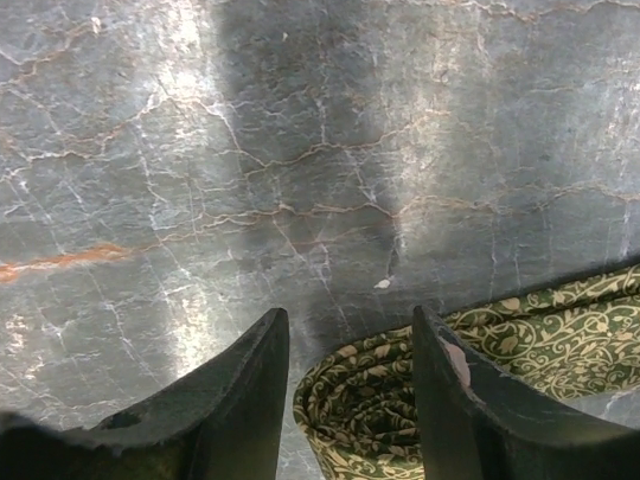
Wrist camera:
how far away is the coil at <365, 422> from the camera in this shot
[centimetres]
About 16.3 centimetres
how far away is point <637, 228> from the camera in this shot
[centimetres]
About 15.9 centimetres
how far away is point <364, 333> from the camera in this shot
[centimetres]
About 17.9 centimetres
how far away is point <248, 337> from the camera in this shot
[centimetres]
About 11.5 centimetres
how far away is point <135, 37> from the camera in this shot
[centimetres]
About 12.4 centimetres
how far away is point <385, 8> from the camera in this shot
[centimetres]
About 12.2 centimetres
